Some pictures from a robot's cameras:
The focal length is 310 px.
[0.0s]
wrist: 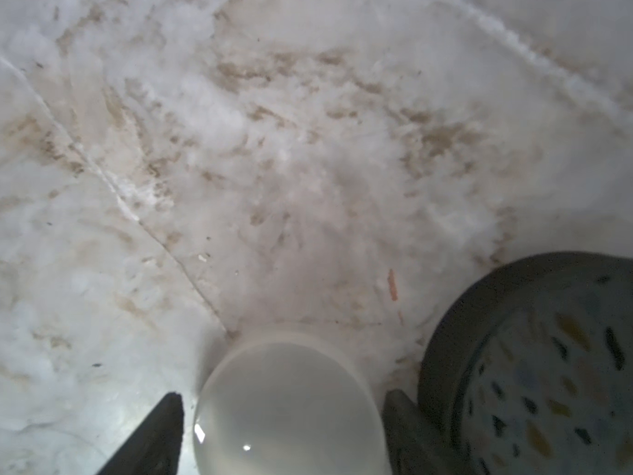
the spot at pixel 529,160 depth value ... 3.9 inches.
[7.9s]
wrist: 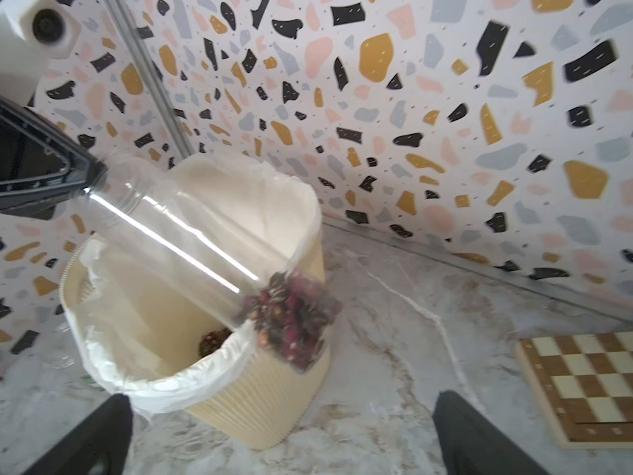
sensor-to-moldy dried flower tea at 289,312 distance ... 7.0 inches.
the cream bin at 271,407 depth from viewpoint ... 14.3 inches.
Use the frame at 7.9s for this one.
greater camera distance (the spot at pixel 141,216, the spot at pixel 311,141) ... The spot at pixel 311,141.
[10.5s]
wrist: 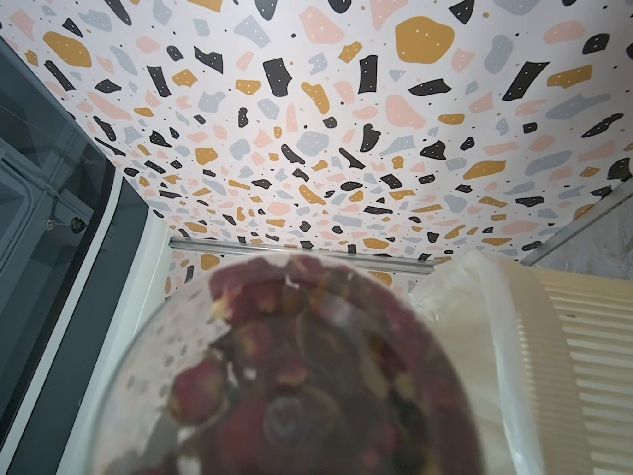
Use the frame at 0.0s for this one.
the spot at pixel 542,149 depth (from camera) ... 3.9 inches.
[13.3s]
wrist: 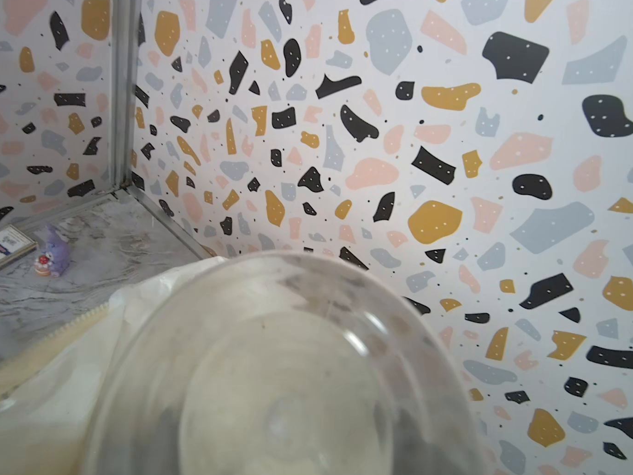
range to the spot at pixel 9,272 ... 17.1 inches.
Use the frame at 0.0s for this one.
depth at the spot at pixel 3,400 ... 4.1 inches.
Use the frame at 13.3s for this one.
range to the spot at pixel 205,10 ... 17.4 inches.
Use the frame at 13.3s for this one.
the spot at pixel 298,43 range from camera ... 16.1 inches.
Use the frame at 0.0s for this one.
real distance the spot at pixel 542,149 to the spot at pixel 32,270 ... 6.8 inches.
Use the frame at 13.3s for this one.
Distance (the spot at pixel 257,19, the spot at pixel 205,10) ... 3.7 inches.
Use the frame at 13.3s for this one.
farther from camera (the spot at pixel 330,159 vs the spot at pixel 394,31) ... The spot at pixel 330,159.
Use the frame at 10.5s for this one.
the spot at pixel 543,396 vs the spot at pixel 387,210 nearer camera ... The spot at pixel 543,396.
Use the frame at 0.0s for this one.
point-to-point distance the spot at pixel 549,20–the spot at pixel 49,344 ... 7.5 inches.
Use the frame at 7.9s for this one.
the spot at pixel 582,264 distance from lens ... 21.0 inches.
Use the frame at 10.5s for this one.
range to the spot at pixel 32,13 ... 15.0 inches.
